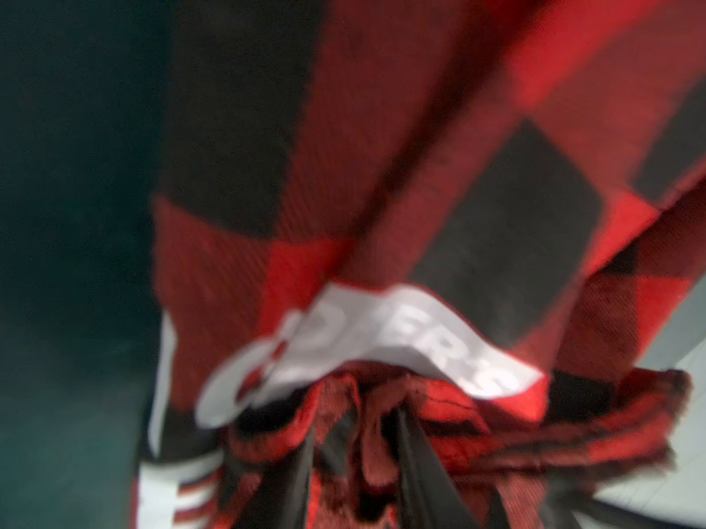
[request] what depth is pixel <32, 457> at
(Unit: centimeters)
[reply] 6.7 centimeters
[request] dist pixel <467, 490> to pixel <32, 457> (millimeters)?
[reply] 120 millimeters
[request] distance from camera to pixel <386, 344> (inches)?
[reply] 3.2 inches
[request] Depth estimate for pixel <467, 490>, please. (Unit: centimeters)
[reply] 10.2 centimeters
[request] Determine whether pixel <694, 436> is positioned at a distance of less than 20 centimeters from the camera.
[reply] no
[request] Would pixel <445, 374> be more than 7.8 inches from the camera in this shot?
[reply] no
